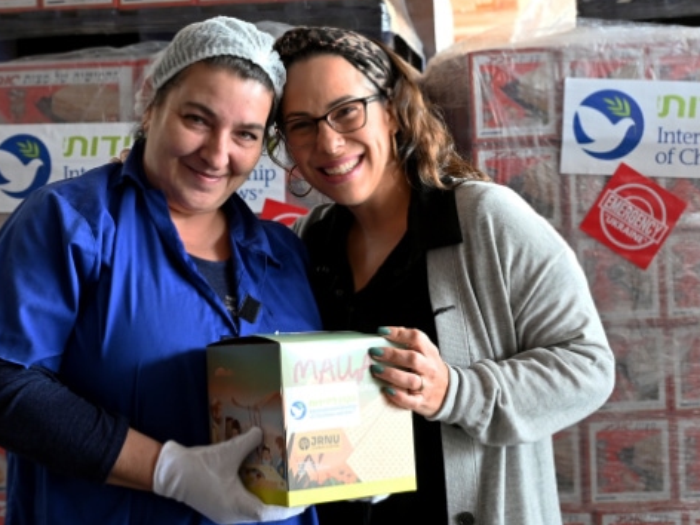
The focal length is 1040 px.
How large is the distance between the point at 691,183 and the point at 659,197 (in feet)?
0.30

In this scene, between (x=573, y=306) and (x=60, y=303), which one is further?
(x=573, y=306)

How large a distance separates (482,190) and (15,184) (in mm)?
1584

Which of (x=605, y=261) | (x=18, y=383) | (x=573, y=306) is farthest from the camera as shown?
(x=605, y=261)

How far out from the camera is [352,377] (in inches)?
66.0

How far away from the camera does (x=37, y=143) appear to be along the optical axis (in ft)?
9.90

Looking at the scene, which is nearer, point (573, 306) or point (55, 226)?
point (55, 226)

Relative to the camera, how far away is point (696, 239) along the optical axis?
2.88 metres

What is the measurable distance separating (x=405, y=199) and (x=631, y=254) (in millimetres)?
958

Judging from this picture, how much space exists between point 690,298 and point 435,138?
1100 mm

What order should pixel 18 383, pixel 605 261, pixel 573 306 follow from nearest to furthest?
1. pixel 18 383
2. pixel 573 306
3. pixel 605 261

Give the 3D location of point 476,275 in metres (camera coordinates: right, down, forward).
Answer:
(0.24, 0.02, 2.00)

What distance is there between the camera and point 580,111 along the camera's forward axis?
2.86m

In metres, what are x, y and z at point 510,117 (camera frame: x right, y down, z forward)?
(0.44, -0.40, 2.89)

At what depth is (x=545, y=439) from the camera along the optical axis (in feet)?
6.83

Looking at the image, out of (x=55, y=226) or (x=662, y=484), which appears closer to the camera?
(x=55, y=226)

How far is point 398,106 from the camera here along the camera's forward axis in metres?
2.10

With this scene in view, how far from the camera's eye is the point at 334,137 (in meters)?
1.99

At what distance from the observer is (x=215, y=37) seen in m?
1.76

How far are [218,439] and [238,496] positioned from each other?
115 millimetres

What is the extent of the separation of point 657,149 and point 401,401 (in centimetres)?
145

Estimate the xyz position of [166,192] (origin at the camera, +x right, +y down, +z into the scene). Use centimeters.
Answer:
(-33, -13, 184)

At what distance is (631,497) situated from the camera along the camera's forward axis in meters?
2.93
